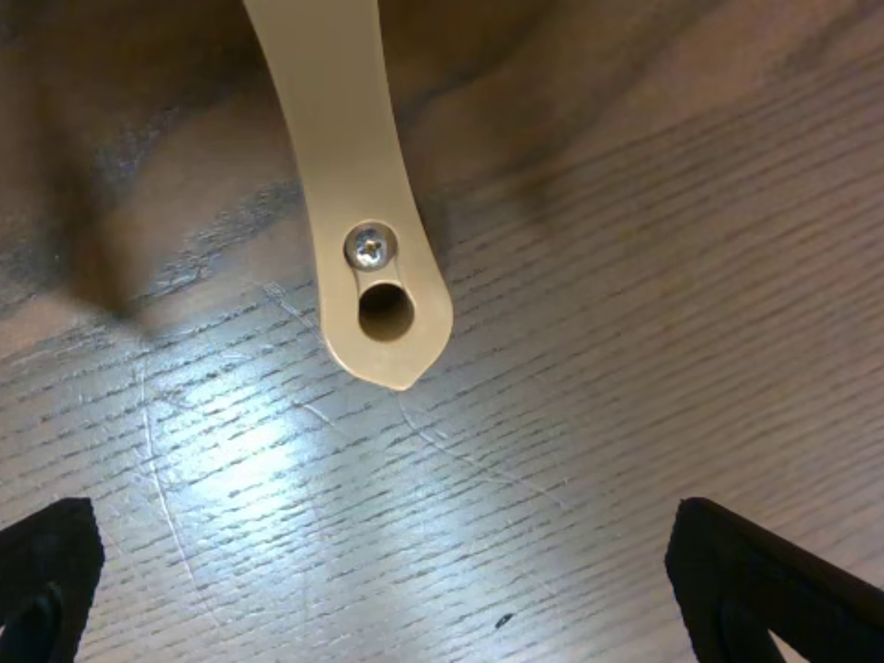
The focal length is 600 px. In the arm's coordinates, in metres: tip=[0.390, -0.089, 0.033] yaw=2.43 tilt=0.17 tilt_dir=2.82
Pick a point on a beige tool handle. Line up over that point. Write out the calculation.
Beige tool handle: at (387, 315)
Going straight down, the gripper lands at: (349, 414)
Error right in the image ≈ 0.006 m
Error up in the image ≈ 0.028 m
Image right, in the arm's axes = (cos(yaw), sin(yaw)) = (cos(2.43), sin(2.43)) = (-0.757, 0.653)
Image up, in the arm's axes = (-sin(yaw), cos(yaw)) = (-0.653, -0.757)
Move = error right · image right + error up · image up = 0.006 · (-0.757, 0.653) + 0.028 · (-0.653, -0.757) = (-0.023, -0.017) m
Target = tip + move = (0.390, -0.089) + (-0.023, -0.017) = (0.367, -0.106) m
Length of the move = √((-0.023)² + (-0.017)²) = 0.029 m
Lined up to begin with (within 0.02 m)? 0.029 ≥ 0.02, so no
